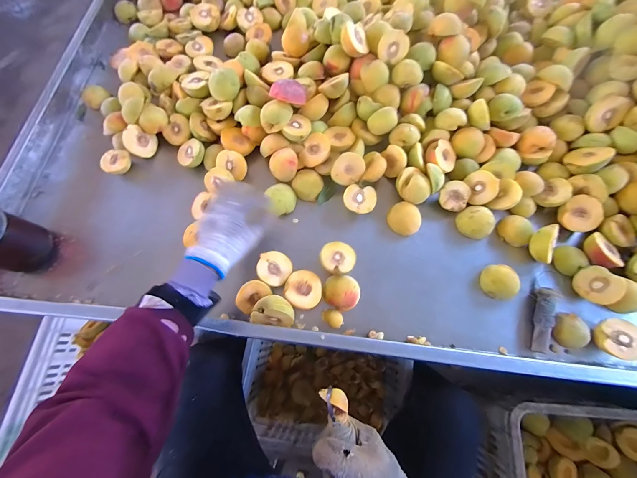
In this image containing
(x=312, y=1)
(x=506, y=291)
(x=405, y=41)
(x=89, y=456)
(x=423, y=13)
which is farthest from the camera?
(x=312, y=1)

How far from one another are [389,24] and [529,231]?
1.609ft

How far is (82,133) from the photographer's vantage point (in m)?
0.659

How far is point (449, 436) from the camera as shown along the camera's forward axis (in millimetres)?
409

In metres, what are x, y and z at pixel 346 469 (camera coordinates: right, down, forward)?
(0.030, 0.239, 0.288)

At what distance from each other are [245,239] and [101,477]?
0.920ft

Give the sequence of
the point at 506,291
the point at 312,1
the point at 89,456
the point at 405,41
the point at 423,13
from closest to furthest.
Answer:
1. the point at 89,456
2. the point at 506,291
3. the point at 405,41
4. the point at 423,13
5. the point at 312,1

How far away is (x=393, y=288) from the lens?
0.527 meters

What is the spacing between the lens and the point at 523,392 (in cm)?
72.8

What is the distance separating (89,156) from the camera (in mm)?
605

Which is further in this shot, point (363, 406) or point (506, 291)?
point (363, 406)

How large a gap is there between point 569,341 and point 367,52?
65.0cm

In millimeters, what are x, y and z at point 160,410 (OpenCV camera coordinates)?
(-186, 201, 327)

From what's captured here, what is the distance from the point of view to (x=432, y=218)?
56.2 cm

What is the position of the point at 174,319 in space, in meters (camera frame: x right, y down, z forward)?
(-0.180, 0.101, 0.349)

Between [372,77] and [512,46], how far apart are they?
362 mm

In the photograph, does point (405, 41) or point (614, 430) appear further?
point (614, 430)

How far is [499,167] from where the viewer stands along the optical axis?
21.38 inches

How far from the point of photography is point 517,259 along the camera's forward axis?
1.762 feet

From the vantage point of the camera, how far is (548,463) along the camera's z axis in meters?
0.585

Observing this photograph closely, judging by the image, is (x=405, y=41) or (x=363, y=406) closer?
(x=405, y=41)

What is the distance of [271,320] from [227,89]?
45.8 cm

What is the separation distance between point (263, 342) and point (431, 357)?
0.399 m
